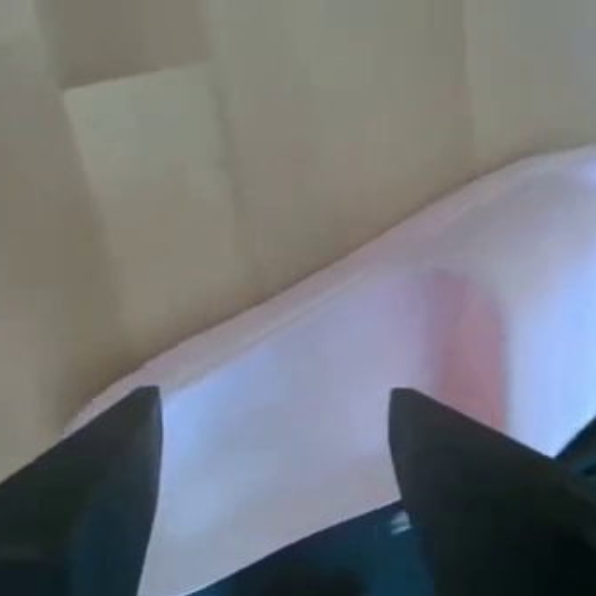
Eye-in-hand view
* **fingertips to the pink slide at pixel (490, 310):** 113mm.
